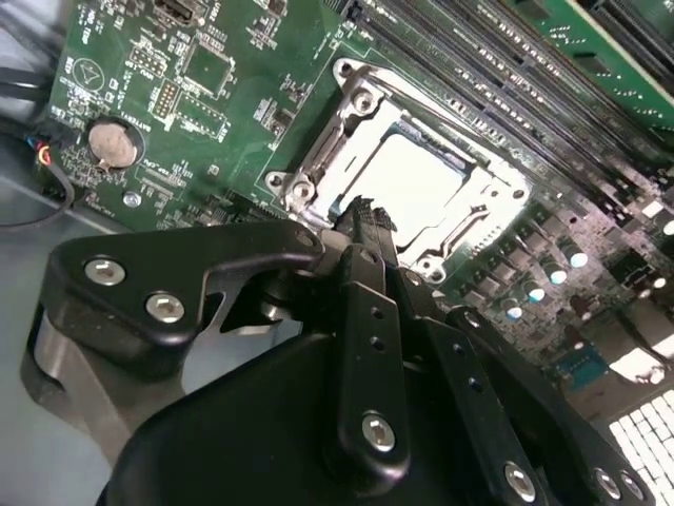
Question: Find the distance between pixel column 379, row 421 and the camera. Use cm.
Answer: 6.4 centimetres

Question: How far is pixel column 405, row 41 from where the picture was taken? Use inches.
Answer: 6.0 inches

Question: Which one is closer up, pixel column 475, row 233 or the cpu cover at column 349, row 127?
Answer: the cpu cover at column 349, row 127

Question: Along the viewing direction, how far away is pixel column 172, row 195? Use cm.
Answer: 19.4 centimetres

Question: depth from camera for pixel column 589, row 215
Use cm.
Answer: 19.2 centimetres

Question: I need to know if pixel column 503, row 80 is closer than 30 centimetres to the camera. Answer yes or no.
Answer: yes

